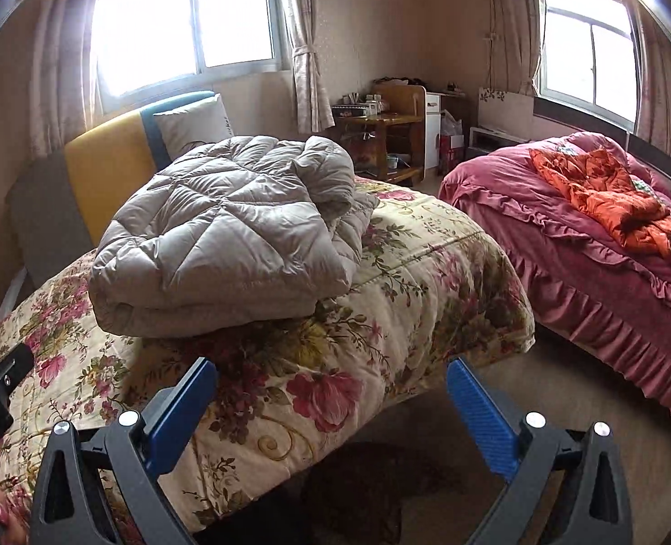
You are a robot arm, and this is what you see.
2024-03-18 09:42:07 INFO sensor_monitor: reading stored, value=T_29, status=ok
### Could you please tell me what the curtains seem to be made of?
Fabric

### What's the camera depth reading for the spot at (324, 429)?
8.8 inches.

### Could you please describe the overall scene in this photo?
This is a bedroom with two beds, one with a floral cover and a folded pale quilt on top, and another with a dark pink ruffled cover and an orange padded item on it. Bright windows with curtains are set in the walls, and some wooden furniture stands in the far corner. Parts of a gripper with blue pads are visible in the foreground.

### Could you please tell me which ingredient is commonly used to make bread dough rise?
Yeast

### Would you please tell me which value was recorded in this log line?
T_29

### please estimate depth for the point at (384, 133)
68.2 inches.

